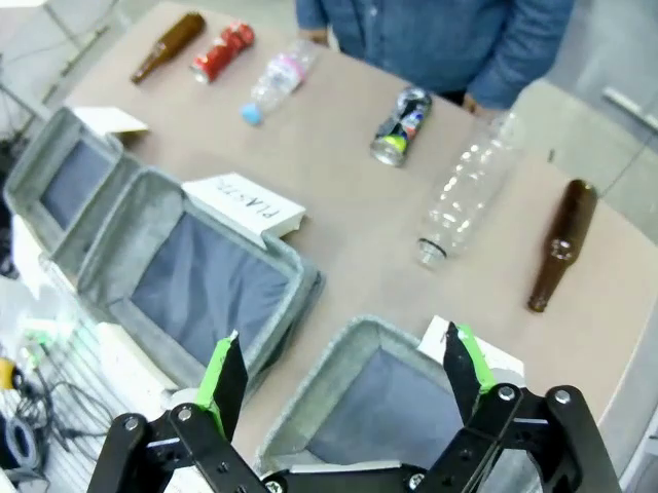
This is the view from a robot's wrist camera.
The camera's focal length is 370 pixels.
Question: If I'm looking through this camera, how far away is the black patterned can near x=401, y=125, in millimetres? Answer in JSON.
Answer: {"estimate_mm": 493}

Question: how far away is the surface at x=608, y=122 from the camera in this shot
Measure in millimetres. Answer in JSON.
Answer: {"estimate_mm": 1232}

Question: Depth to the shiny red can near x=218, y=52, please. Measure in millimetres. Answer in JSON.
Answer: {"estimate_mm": 566}

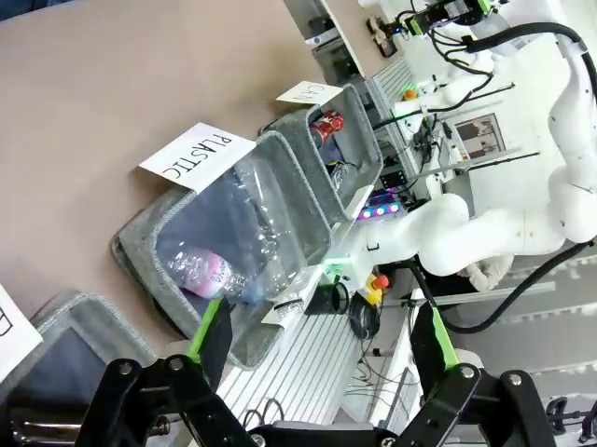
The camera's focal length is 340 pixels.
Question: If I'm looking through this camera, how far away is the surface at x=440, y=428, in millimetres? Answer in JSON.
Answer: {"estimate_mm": 70}

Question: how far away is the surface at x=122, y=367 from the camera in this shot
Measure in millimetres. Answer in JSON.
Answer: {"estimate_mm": 91}

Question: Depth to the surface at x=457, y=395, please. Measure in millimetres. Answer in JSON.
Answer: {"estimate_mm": 80}

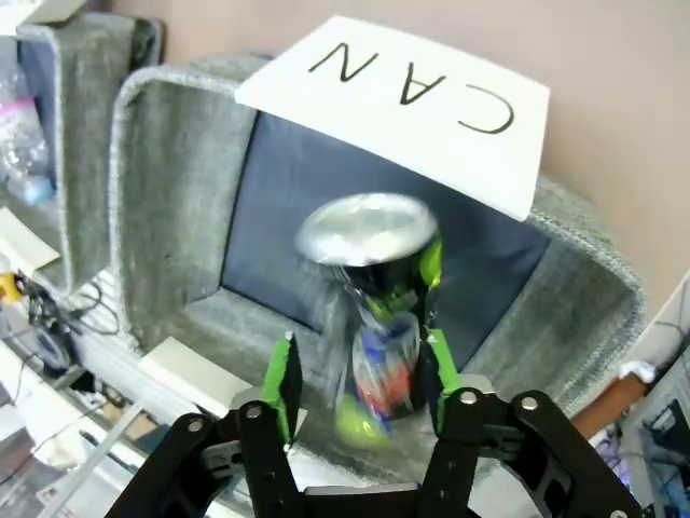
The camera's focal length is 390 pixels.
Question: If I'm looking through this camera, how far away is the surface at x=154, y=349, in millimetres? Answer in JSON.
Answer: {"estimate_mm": 274}

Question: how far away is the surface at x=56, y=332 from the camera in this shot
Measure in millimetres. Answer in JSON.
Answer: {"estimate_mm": 664}

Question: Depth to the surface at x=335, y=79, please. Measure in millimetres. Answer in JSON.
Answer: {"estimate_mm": 153}

